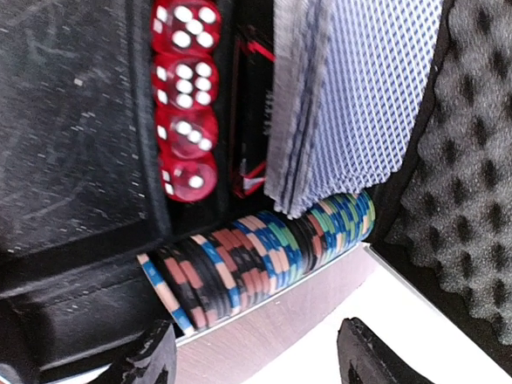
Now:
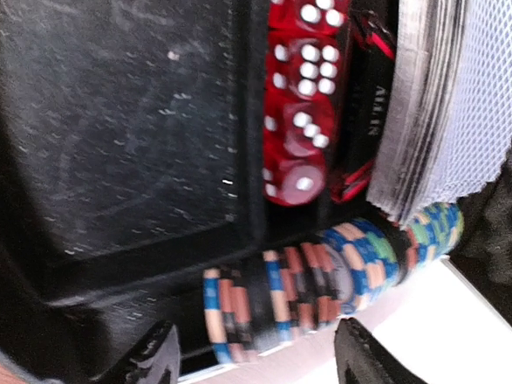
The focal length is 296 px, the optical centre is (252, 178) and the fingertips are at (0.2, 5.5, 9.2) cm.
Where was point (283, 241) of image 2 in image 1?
[190, 233]
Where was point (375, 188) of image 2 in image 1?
[269, 182]
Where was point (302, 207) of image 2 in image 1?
[199, 202]
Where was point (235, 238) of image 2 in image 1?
[145, 232]
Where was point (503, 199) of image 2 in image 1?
[418, 188]
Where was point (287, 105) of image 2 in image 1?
[171, 116]
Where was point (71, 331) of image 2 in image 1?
[18, 322]
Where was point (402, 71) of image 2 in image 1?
[279, 77]
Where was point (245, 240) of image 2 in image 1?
[154, 233]
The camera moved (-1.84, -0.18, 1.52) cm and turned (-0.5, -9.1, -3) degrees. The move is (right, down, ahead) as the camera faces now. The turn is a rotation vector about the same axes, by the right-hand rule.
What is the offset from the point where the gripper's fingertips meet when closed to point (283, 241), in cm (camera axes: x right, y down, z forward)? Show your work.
In image 1: (190, 233)
Lens distortion: small
Corrected for the turn = (190, 233) rotated by (0.5, 9.1, 3) degrees = (235, 227)
Shift in x = 235 − 283 = -48 px
Pixels from centre = 235 − 252 = -17 px
Depth = (focal length × move right − pixels from centre × move ahead) ÷ shift = (296 × (-1.84) − (-17) × 1.52) ÷ (-48) = (-544.64 − (-25.84)) ÷ (-48) = -518.8 ÷ (-48) = 10.8 cm
Right of the camera = (x − centre x) × depth ÷ focal length = (283 − 252) × 10.8 ÷ 296 = 1.1 cm
Down from the camera = (y − centre y) × depth ÷ focal length = (241 − 178) × 10.8 ÷ 296 = 2.3 cm
From the fingertips = (right, down, depth) − fingertips = (1.1, 2.3, 10.8) − (0.2, 5.5, 9.2) = (0.9, -3.2, 1.6) cm
If I closed now, would that point be between the fingertips? no
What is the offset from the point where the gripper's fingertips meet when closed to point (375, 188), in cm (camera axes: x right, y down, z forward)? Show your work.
In image 1: (269, 182)
Lens distortion: too large to triangulate
Estimated depth ≈ 9.8 cm
Right of the camera ≈ 4.3 cm
Down from the camera ≈ 0.4 cm
From the fingertips = (right, down, depth) − fingertips = (4.3, 0.4, 9.8) − (0.2, 5.5, 9.2) = (4.1, -5.1, 0.6) cm
If I closed now, would that point be between the fingertips? no
